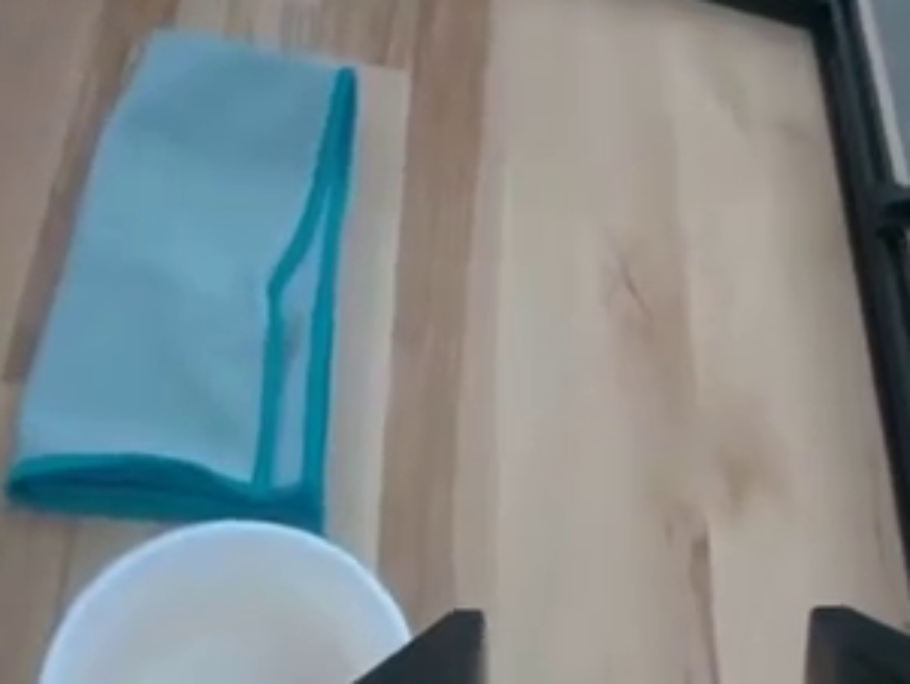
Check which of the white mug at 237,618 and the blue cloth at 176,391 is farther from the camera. blue cloth
